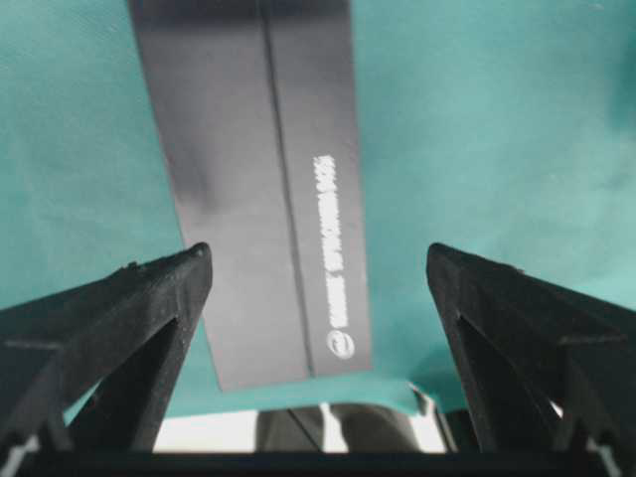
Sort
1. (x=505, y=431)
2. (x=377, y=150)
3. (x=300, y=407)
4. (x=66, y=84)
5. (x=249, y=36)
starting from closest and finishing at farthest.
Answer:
1. (x=505, y=431)
2. (x=249, y=36)
3. (x=66, y=84)
4. (x=377, y=150)
5. (x=300, y=407)

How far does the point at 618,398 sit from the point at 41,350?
83 mm

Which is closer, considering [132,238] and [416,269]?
[132,238]

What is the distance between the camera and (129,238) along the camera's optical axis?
27.9 centimetres

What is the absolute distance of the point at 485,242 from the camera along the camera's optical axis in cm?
30.4

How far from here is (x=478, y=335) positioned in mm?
136

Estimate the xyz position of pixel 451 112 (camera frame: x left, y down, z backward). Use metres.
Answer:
(-0.060, -0.050, -0.263)

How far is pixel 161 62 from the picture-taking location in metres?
0.155

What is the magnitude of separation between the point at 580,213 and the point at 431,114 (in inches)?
3.81

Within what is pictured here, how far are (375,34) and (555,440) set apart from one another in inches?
7.23

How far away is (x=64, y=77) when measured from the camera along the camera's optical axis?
9.26 inches

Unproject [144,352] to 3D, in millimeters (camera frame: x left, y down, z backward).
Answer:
(36, 26, -139)

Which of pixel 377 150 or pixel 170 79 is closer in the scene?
pixel 170 79

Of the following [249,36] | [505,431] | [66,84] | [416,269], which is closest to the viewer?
[505,431]

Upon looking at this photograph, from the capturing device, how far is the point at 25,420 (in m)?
0.090

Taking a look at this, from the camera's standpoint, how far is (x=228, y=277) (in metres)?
0.191

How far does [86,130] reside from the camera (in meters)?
0.248

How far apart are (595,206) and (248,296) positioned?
19.0 centimetres

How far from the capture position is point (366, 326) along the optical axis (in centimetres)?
20.8

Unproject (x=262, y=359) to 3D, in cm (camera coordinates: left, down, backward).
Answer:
(1.5, 4.2, -21.0)

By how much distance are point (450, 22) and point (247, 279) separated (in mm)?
129

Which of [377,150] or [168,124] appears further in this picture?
[377,150]

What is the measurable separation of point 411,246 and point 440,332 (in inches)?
2.37
